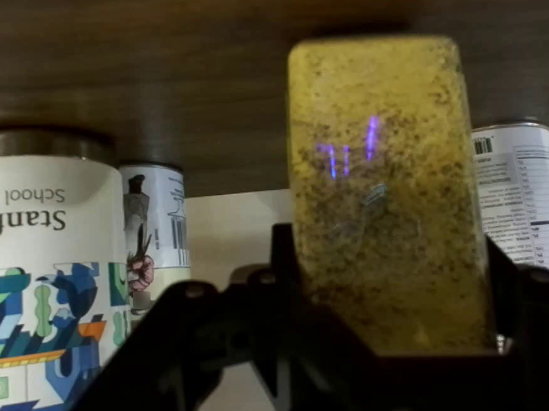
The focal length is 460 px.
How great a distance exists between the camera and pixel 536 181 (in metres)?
0.28

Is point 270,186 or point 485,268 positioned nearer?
point 485,268

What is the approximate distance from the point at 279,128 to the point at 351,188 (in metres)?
0.13

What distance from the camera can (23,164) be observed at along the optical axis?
210mm

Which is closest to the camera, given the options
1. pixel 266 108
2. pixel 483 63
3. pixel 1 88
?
pixel 1 88

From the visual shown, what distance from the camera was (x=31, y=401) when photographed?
0.622 feet

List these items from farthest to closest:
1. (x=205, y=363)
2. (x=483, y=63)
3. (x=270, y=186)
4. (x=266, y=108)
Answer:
(x=270, y=186), (x=266, y=108), (x=483, y=63), (x=205, y=363)

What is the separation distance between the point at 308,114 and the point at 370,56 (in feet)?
0.09

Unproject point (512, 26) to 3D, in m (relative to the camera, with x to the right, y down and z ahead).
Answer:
(0.088, -0.067, 0.169)

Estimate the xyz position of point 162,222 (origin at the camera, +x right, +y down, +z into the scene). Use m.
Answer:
(-0.067, 0.010, 0.280)

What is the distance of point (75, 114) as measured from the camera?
0.21 metres

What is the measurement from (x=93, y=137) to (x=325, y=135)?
0.15 meters

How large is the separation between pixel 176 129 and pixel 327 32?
0.11 metres

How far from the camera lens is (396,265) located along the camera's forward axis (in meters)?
0.13

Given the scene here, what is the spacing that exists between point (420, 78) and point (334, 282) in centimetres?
6.7

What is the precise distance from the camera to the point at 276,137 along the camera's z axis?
0.879 feet

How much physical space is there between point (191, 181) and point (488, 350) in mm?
266

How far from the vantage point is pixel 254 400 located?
1.598 feet

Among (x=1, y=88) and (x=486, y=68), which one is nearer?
(x=1, y=88)

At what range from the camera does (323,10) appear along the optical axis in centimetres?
14.7

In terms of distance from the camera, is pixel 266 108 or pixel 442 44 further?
pixel 266 108

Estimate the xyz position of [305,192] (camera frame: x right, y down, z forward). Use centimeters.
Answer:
(0.9, -0.4, 13.5)

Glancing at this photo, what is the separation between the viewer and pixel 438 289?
128 millimetres
